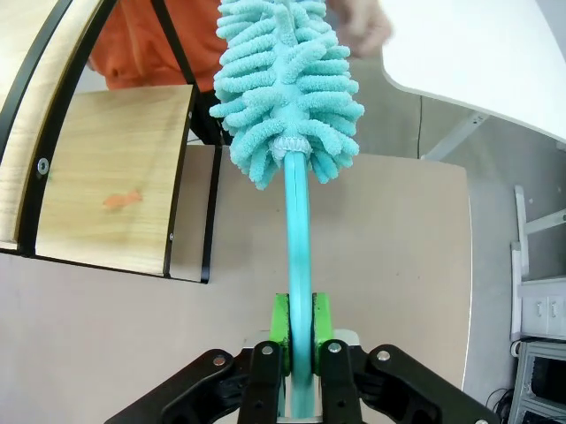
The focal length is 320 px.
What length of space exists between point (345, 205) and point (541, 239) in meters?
1.39

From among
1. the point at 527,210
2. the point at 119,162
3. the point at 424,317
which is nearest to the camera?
the point at 119,162

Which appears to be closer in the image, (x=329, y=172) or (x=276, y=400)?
(x=276, y=400)

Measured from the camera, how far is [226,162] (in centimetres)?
47.9

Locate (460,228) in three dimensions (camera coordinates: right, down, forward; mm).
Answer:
(267, 10, 413)

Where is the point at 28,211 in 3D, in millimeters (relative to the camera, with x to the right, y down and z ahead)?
(-112, -4, 117)

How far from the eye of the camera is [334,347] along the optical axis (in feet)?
0.34

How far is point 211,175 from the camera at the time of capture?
47.6 cm

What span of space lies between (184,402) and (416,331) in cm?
39.1

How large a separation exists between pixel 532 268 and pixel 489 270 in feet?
0.95

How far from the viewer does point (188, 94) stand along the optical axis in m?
0.32

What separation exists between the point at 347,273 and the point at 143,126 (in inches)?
12.29

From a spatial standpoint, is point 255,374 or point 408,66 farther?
point 408,66

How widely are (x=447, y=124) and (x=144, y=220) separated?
4.515ft

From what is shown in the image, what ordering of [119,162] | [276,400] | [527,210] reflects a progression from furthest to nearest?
[527,210] → [119,162] → [276,400]

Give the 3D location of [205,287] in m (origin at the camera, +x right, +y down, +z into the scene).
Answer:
(-0.098, 0.093, 0.442)

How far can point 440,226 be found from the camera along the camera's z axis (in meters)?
0.42

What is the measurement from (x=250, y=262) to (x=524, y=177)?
1.46 meters

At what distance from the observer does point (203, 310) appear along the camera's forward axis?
436 millimetres

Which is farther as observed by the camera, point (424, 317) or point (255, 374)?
point (424, 317)

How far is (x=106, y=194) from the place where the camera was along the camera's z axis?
1.020 ft

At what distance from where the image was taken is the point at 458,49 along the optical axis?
1.466ft

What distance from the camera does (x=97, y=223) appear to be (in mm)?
305
